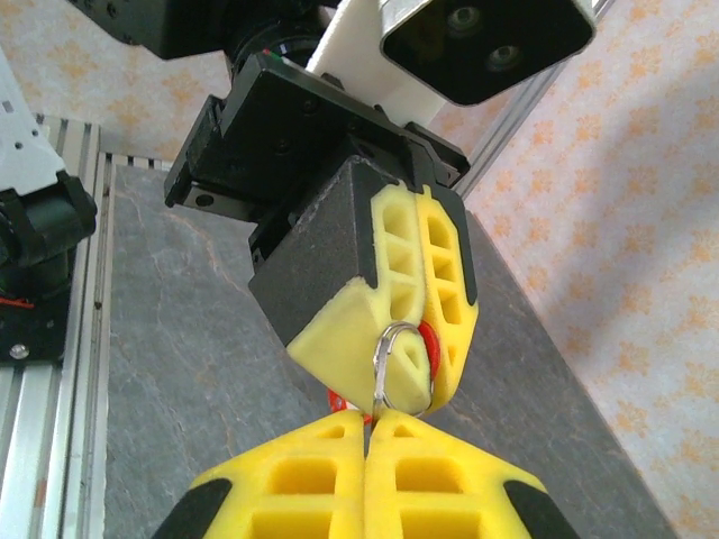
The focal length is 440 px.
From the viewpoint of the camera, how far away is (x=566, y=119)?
811 mm

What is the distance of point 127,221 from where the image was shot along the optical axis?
1.901 ft

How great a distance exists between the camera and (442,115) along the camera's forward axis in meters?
0.861

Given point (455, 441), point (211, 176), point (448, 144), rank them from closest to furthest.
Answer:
point (455, 441), point (211, 176), point (448, 144)

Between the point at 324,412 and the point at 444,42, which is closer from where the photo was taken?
the point at 444,42

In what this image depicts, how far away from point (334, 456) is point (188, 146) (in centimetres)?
11.0

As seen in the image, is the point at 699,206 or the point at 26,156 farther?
the point at 699,206

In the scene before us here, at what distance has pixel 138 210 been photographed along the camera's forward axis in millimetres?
601

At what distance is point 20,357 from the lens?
414 millimetres

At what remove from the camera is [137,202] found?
0.609m

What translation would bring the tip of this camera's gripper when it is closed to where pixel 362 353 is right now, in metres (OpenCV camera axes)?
(-0.001, -0.013, 0.019)

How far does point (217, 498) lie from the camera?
0.060m

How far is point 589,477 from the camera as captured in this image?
617 mm

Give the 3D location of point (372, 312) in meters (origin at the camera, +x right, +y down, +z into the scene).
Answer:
(0.002, 0.011, 0.107)

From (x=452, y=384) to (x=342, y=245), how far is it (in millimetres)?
48

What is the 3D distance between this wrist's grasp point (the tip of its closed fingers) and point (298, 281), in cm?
4.9

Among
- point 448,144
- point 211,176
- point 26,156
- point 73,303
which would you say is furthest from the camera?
point 73,303

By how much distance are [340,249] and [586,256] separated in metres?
0.761

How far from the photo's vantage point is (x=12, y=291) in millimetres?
429

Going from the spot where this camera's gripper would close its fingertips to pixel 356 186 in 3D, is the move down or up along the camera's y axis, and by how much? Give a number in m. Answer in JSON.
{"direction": "up", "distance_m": 0.056}

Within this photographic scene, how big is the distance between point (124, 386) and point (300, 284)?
1.331 feet

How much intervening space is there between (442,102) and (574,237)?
0.717m

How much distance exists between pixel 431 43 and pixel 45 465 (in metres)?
0.455

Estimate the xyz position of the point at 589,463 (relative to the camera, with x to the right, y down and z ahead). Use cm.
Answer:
(32.9, 28.8, 63.5)

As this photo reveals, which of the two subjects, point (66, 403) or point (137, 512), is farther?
point (66, 403)

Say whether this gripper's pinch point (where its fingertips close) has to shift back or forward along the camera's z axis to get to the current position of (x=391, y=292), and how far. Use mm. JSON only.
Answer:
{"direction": "forward", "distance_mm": 23}

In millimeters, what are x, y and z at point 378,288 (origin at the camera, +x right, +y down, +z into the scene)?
(4, 6, 110)
